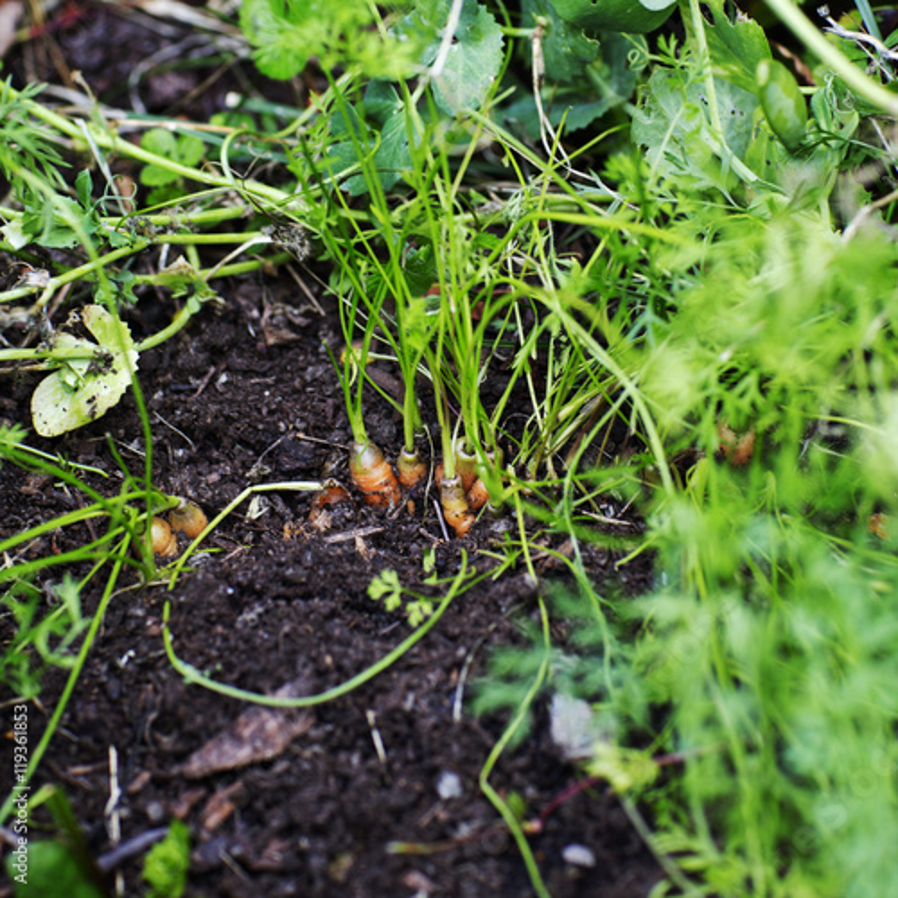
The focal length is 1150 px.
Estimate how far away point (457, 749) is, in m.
0.441
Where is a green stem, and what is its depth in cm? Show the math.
Location: (320, 695)
Endpoints: (187, 681), (457, 595)
Size in the image = √((457 − 187)² + (681 − 595)²) = 283 px
Actual size ≈ 11.2 cm
Distance = focal length × actual size / size in the image = 1150 × 11.2 / 283 = 45.5 cm
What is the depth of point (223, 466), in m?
0.548
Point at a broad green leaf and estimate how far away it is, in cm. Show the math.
Location: (85, 376)
Endpoints: (45, 435), (123, 324)
Size in the image = √((123 − 45)² + (435 − 324)²) = 136 px
Actual size ≈ 6.4 cm
Distance = focal length × actual size / size in the image = 1150 × 6.4 / 136 = 54.1 cm
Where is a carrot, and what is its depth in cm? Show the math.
Location: (374, 475)
Endpoints: (354, 444), (392, 507)
Size in the image = √((392 − 354)² + (507 − 444)²) = 74 px
Actual size ≈ 3.4 cm
Distance = focal length × actual size / size in the image = 1150 × 3.4 / 74 = 52.8 cm
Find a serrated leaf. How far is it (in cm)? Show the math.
Location: (584, 90)
Endpoints: (521, 126), (643, 47)
Size in the image = √((643 − 521)² + (126 − 47)²) = 145 px
Actual size ≈ 7.7 cm
Distance = focal length × actual size / size in the image = 1150 × 7.7 / 145 = 61.1 cm
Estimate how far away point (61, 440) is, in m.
0.556
